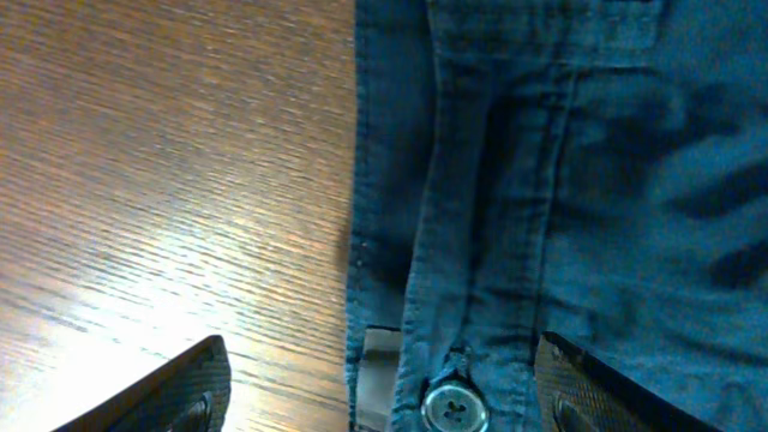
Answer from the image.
(1) Quick check: is the hand left or right of the button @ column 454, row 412 in the frame?
A: left
B: right
Solution: A
(2) With respect to the picture, does the fabric @ column 561, row 204 head down or up to reach the button?
A: down
B: up
Solution: A
(3) If the fabric @ column 561, row 204 is moved to line up with the still gripper, must that move be to the right?
A: Yes
B: No
Solution: B
(4) Would the gripper's fingertips stop short of the fabric @ column 561, row 204 on a forward move of 50mm?
A: No
B: Yes
Solution: A
